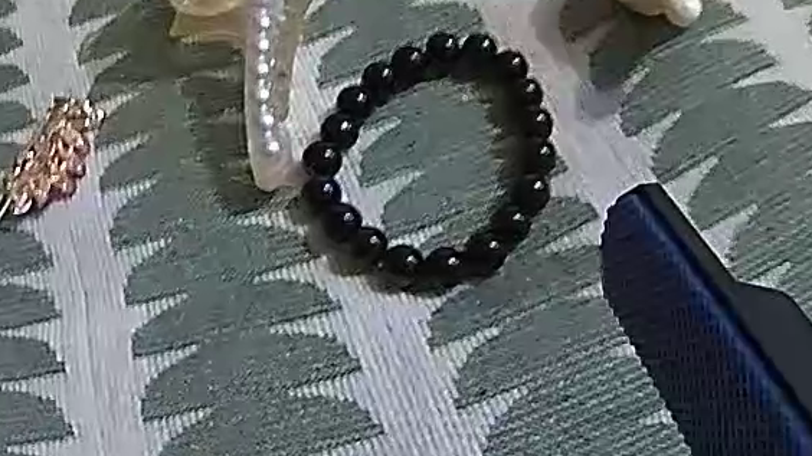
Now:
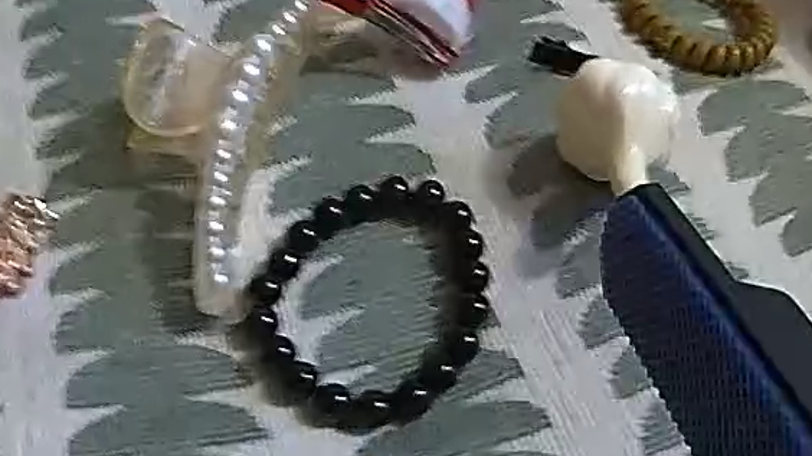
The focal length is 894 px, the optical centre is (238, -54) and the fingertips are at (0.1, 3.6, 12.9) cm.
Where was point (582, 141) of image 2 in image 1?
out of view
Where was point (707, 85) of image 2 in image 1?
out of view
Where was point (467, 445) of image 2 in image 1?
[547, 294]
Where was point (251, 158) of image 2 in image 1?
[294, 30]
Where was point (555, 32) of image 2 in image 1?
out of view
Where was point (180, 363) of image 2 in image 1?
[242, 244]
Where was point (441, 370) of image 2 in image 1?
[512, 220]
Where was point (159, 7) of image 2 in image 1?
out of view
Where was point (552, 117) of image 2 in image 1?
out of view
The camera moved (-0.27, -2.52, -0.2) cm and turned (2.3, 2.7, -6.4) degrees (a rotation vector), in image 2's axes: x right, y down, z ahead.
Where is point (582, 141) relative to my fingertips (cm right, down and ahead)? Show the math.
Same point in image 1: out of view, so can't triangulate
Depth by eye ≈ 21.7 cm
Right of the camera ≈ 9.0 cm
Down from the camera ≈ 5.1 cm
From the fingertips = (right, down, depth) - fingertips = (9.0, 5.1, 21.7) - (0.1, 3.6, 12.9) = (8.9, 1.5, 8.8) cm
If I closed now, would that point be between the fingertips? no
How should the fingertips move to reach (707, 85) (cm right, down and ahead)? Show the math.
Same point in image 1: out of view, so can't triangulate
Depth by eye ≈ 24.8 cm
Right of the camera ≈ 14.6 cm
Down from the camera ≈ 4.3 cm
From the fingertips = (right, down, depth) - fingertips = (14.6, 4.3, 24.8) - (0.1, 3.6, 12.9) = (14.5, 0.7, 11.9) cm
If I closed now, would that point be between the fingertips? no
